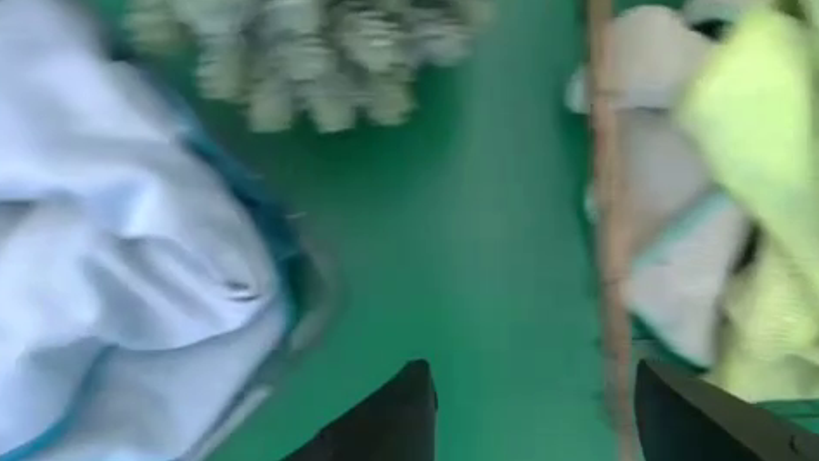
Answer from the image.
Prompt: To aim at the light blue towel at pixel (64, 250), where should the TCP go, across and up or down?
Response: 6.5 in left, 0.1 in up

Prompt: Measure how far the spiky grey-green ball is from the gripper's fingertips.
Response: 5.9 in

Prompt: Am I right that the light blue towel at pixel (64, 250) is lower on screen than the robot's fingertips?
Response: no

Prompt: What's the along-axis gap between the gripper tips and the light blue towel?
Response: 4.1 in

